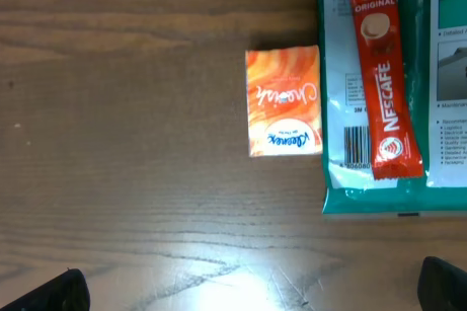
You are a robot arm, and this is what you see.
Q1. How broad is the orange box? (Unit: cm) No need to be exact. Leave out the unit.
A1. 5

Q2. Distance of the orange box at pixel (x=283, y=71) relative to the packet at pixel (x=395, y=153)? (Unit: cm) No need to be exact. Leave out the unit.
A2. 10

Q3. From the camera, how far is the packet at pixel (x=395, y=153)? (Unit: cm) No need to be exact. Leave out the unit.
A3. 23

